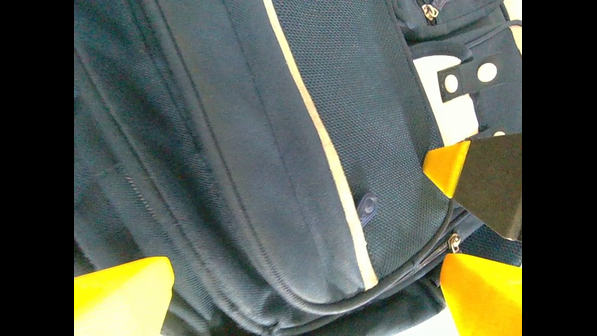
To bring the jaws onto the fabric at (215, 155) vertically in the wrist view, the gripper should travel 2.8 cm up.
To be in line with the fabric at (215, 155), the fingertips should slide 3.5 cm to the left.
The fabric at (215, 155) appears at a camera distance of 11.0 cm.
